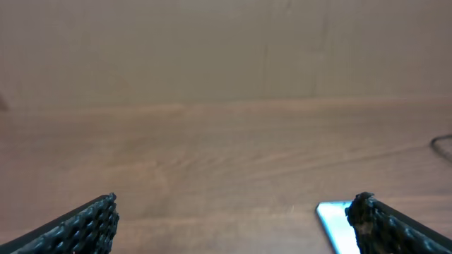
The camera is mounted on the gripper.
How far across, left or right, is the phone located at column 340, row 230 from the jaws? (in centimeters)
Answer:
Right: 13.7 cm.
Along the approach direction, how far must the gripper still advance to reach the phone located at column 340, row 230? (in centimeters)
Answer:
12.1 cm.
